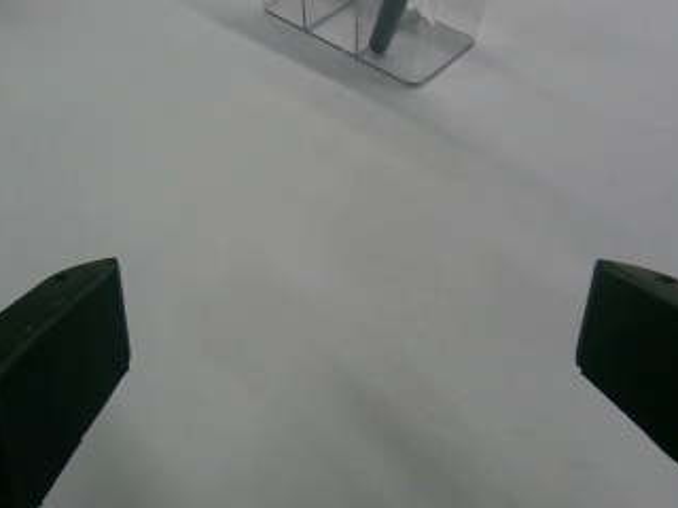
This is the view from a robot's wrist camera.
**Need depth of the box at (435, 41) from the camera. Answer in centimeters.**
23.5 cm

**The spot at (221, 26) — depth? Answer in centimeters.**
28.9 cm

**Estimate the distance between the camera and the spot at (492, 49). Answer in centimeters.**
27.0 cm

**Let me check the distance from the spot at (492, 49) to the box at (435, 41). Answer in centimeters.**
5.3 cm

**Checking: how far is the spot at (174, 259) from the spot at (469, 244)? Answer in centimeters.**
12.6 cm

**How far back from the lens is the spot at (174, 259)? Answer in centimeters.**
19.6 cm

